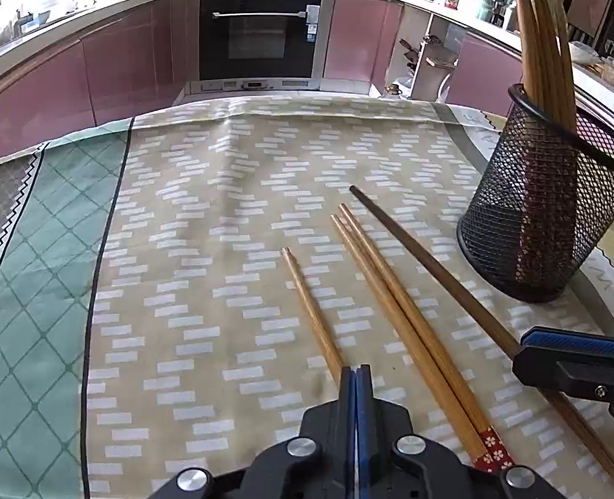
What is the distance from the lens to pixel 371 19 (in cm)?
191.6

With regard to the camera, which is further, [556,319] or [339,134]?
[339,134]

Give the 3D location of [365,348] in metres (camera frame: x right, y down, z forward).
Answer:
(0.024, 0.042, 0.144)

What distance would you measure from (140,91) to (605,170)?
5.245 feet

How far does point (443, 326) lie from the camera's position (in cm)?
15.4

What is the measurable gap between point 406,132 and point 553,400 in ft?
0.778

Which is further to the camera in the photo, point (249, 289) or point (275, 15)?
point (275, 15)

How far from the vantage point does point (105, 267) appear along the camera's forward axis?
16.5cm

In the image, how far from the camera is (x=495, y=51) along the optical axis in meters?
0.920

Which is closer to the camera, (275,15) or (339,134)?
(339,134)

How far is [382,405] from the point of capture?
0.309 feet

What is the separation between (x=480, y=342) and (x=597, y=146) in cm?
14.3

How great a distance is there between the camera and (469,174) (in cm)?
25.7

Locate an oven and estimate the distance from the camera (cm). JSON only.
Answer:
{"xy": [264, 31], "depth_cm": 193.8}

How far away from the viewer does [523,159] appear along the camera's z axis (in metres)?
0.140

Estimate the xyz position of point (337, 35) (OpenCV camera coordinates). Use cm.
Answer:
(14.9, -141.0, 199.4)

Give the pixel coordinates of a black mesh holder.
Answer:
(545, 202)

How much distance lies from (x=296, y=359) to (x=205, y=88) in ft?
7.962

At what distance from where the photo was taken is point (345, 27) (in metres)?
1.955
